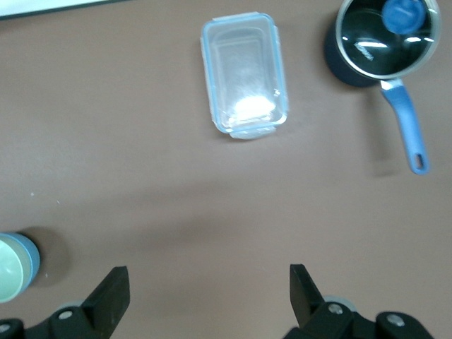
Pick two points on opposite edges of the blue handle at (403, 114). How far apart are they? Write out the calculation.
Real size ~ 17.5 cm
Edges: (391, 81), (425, 173)
Size in pixels = sqrt((425 - 391)**2 + (173 - 81)**2) = 98 px
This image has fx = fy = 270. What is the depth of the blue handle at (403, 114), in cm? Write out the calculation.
Distance = focal length * real size / size in pixels = 270 * 17.5 / 98 = 48.2 cm
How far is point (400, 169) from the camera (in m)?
0.574
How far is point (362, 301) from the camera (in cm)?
59.2
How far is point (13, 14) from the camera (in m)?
0.571
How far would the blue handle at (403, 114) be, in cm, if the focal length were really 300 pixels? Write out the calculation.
Distance = focal length * real size / size in pixels = 300 * 17.5 / 98 = 53.6 cm
